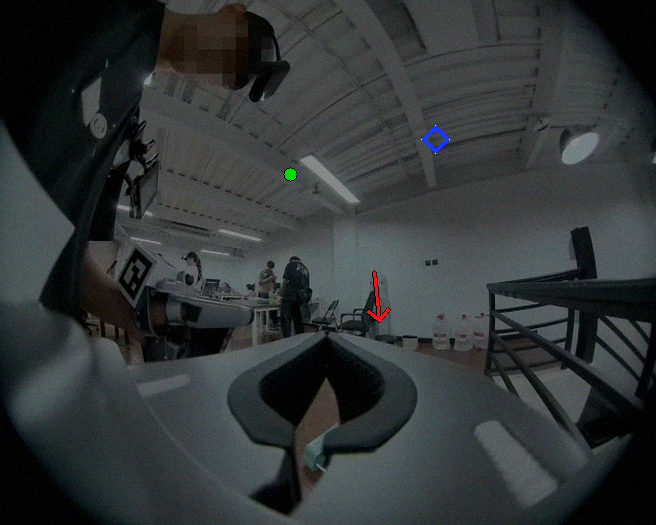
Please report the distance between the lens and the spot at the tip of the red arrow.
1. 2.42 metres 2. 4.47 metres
1
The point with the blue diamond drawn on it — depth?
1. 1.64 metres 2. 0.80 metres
1
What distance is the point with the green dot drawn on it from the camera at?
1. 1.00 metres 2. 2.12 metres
2
